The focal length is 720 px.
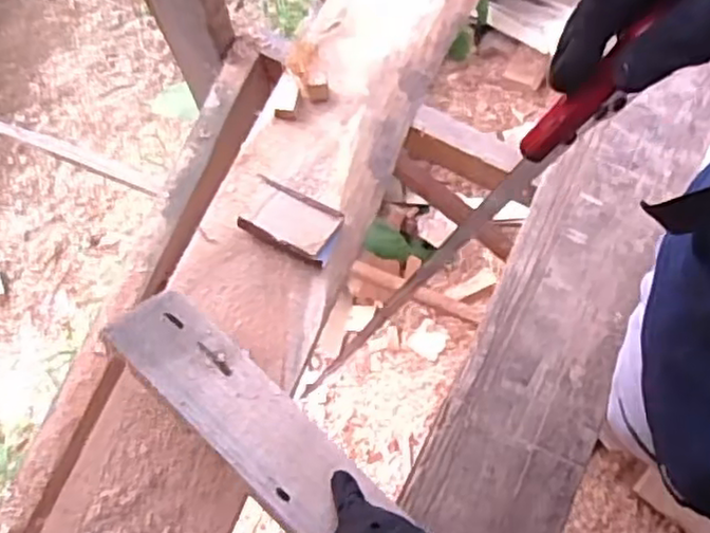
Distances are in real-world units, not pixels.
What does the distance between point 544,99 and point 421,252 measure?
16.34 inches

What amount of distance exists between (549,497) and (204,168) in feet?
1.74

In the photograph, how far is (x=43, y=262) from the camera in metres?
2.18

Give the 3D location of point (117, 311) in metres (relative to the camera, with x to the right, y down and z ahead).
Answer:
(-0.252, 0.049, 0.787)

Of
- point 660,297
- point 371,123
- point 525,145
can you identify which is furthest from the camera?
point 371,123

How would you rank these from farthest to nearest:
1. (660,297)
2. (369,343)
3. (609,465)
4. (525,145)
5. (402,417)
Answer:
(369,343) > (402,417) > (609,465) > (660,297) > (525,145)

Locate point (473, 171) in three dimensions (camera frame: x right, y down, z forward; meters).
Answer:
(0.146, -0.115, 0.868)

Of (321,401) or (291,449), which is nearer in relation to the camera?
(291,449)

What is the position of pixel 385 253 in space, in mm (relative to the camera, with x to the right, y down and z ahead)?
(61, -25, 1401)

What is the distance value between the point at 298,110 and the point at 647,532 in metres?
0.97

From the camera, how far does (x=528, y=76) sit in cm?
152.2

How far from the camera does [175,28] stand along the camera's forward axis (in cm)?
88.8

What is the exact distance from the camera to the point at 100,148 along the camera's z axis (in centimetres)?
227.3

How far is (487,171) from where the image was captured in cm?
83.8

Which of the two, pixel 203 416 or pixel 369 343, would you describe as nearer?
pixel 203 416

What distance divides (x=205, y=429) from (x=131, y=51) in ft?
6.53

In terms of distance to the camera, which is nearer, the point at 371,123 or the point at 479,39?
the point at 371,123

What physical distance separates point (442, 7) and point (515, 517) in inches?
23.10

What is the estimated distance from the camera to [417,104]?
0.83m

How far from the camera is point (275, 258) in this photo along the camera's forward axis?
0.78 meters

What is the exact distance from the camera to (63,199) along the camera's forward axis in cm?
220.6

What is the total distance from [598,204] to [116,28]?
2.07 meters

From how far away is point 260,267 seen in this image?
774 mm
